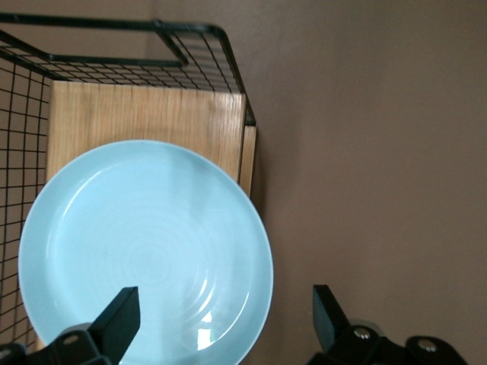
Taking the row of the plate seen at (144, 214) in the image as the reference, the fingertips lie below it.
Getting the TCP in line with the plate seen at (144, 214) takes 5.9 centimetres to the left and 3.3 centimetres up.
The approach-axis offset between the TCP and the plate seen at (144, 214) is 4.7 centimetres.
